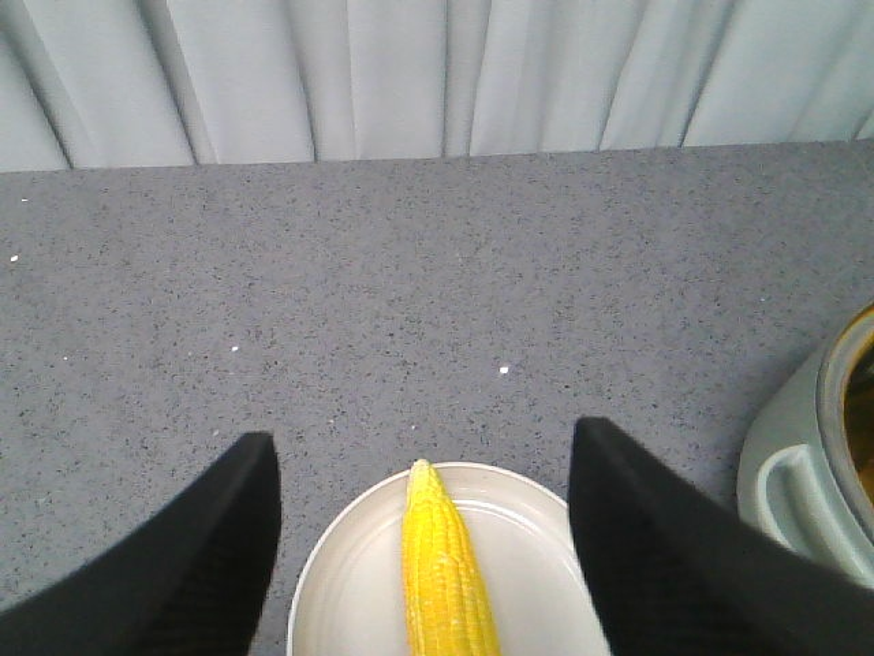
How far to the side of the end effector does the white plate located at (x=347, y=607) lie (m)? 0.041 metres left to line up with the white plate located at (x=347, y=607).
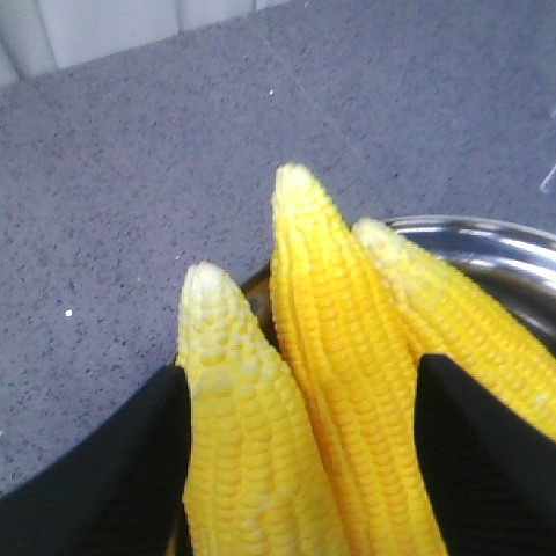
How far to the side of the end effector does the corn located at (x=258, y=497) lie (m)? 0.012 metres left to line up with the corn located at (x=258, y=497).
